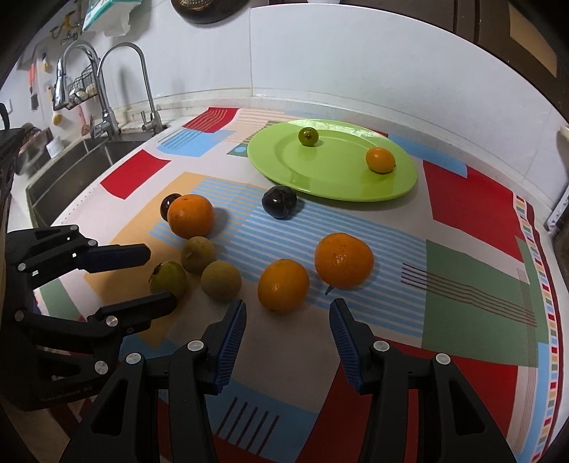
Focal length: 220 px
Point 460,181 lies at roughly 25.9 cm from the camera.
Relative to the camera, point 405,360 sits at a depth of 6.5 cm.
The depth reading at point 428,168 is 27.6 cm.
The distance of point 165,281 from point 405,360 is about 14.2 cm.
